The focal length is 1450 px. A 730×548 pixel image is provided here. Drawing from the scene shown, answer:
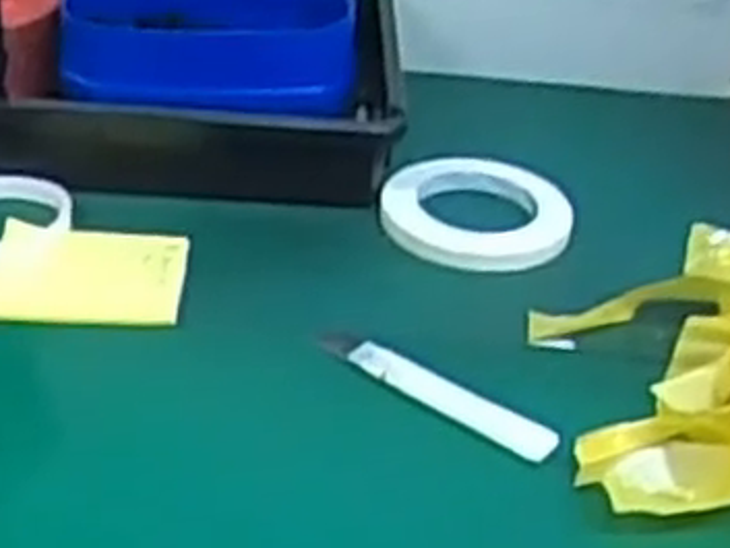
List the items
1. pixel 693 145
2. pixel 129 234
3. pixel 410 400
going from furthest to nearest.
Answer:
1. pixel 693 145
2. pixel 129 234
3. pixel 410 400

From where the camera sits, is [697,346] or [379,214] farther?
[379,214]

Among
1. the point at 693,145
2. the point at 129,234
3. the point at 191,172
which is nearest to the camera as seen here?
the point at 129,234

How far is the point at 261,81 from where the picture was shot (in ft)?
3.194

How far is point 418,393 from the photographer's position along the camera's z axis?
748 millimetres

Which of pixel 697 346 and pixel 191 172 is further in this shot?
pixel 191 172

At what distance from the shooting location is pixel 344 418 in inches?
28.73

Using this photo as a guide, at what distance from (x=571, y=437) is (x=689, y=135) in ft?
1.416

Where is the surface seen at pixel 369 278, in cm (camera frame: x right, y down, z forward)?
(0.2, 0.3, 85.5)

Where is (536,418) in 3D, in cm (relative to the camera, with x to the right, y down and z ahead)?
(8.6, 7.3, 72.7)

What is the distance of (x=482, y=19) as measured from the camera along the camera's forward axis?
1.096 m

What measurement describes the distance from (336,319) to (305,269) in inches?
2.38

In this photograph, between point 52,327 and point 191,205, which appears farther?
point 191,205

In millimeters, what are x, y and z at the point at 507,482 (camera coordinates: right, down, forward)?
(69, 101, 697)

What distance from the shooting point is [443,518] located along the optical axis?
2.213 feet

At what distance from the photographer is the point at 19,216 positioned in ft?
2.833

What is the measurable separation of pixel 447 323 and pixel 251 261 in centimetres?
12.6

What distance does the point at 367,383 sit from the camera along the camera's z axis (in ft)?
2.470

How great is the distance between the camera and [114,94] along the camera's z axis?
96.9cm

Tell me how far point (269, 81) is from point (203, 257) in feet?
0.563

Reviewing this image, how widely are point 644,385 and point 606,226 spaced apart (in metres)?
0.176

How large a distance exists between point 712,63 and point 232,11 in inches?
14.79

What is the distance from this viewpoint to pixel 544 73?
1124 mm
